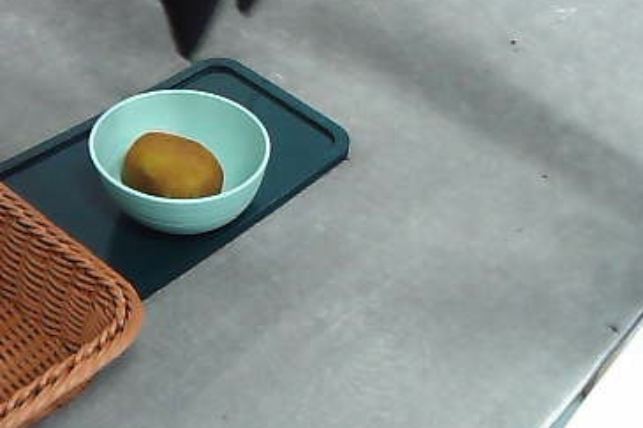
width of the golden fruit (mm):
65
